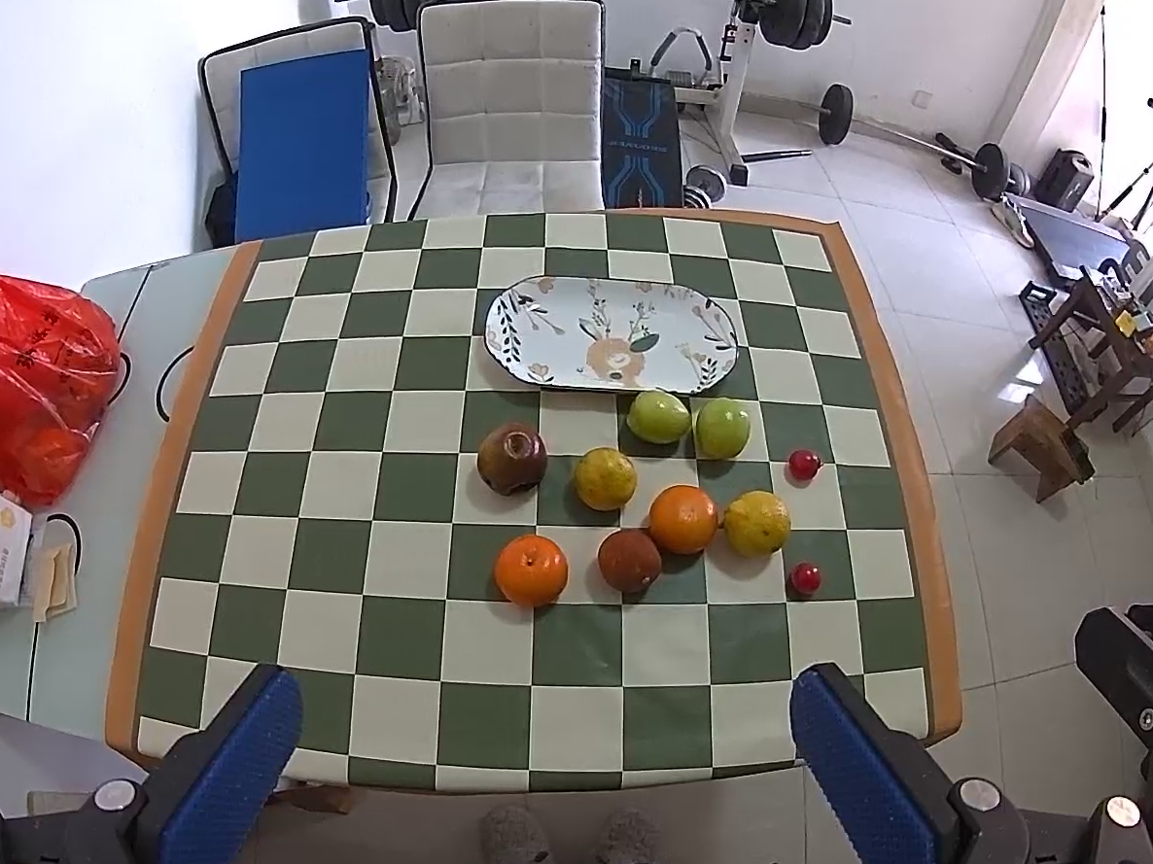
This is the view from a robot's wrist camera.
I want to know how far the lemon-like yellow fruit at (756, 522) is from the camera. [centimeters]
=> 50.5 centimeters.
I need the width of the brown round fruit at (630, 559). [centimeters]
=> 5.3 centimeters.
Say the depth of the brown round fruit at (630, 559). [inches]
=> 19.5 inches.
